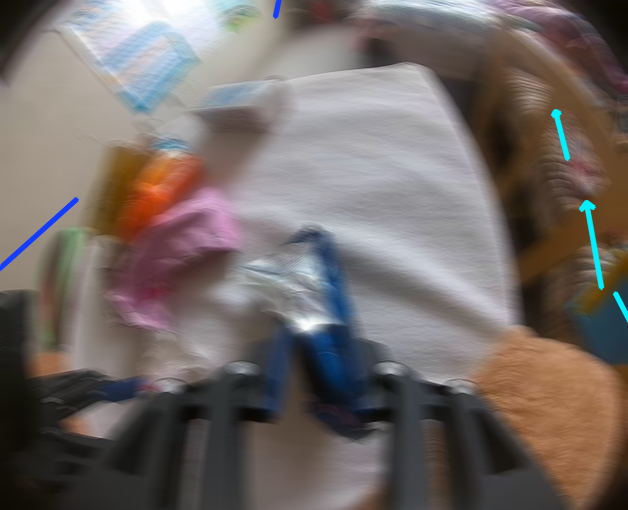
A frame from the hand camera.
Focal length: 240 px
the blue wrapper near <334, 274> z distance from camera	13.3 cm
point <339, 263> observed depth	15.5 cm
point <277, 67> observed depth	111.8 cm
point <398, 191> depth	16.2 cm
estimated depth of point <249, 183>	20.1 cm
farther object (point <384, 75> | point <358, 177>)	Point <384, 75>
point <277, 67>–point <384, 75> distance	138.9 cm
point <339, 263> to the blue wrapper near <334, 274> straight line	2.3 cm
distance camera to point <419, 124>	17.8 cm
